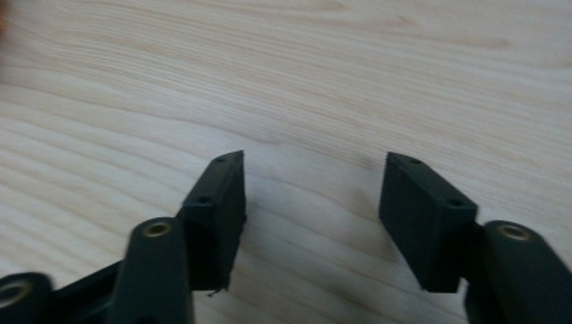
Input: How far from the camera would you say the surface at (353, 219) is, in centimeters?
Output: 10.8 centimetres
Input: What's the range from the camera to the surface at (367, 20), in centimeters?
Output: 16.1 centimetres
Input: What's the range from the camera to the surface at (283, 312), in centimeters?
Output: 9.4 centimetres
Input: Please tell me the depth of the surface at (87, 300) as seen from the camera. In centimeters, please.
Output: 6.1 centimetres
Input: Depth to the surface at (219, 97), please. In centimeters, please.
Output: 13.5 centimetres
